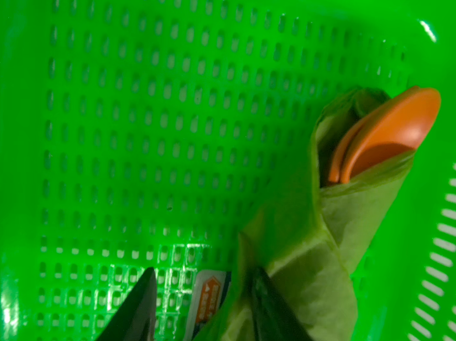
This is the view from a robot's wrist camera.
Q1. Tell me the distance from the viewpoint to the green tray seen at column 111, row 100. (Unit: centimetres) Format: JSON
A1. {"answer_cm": 9.0}

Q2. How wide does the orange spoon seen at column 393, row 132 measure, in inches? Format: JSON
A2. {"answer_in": 0.7}

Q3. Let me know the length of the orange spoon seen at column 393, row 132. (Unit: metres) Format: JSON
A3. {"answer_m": 0.041}

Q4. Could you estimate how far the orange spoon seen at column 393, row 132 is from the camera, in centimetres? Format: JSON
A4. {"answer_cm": 8.4}

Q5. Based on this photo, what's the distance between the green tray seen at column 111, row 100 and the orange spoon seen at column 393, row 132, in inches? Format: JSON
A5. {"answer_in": 4.4}

